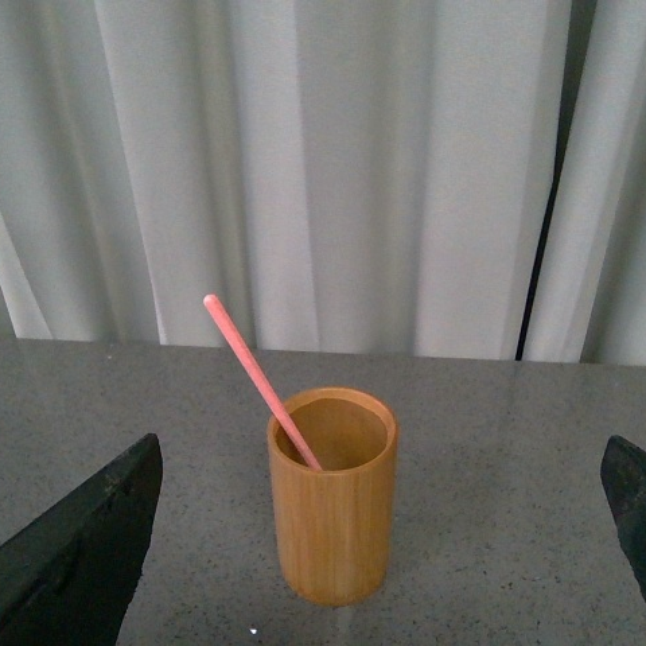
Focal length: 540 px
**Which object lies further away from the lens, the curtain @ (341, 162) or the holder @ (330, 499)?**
curtain

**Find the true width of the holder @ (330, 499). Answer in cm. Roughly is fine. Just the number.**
7

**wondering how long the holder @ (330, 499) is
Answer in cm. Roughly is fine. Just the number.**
15

